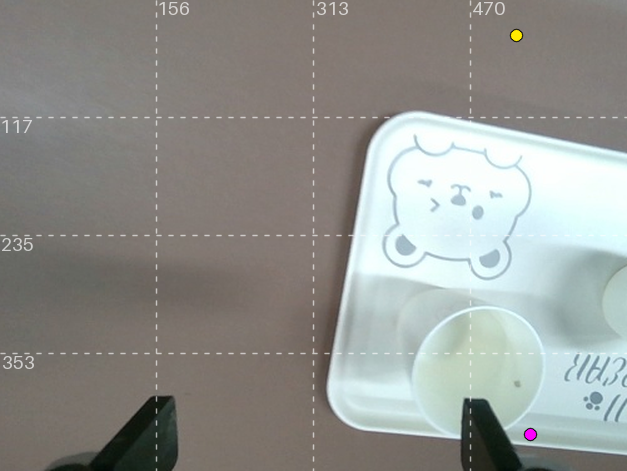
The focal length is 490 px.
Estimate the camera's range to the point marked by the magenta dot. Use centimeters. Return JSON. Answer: {"estimate_cm": 35.4}
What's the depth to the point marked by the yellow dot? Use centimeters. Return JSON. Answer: {"estimate_cm": 31.9}
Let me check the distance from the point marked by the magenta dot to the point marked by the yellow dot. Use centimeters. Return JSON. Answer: {"estimate_cm": 29.0}
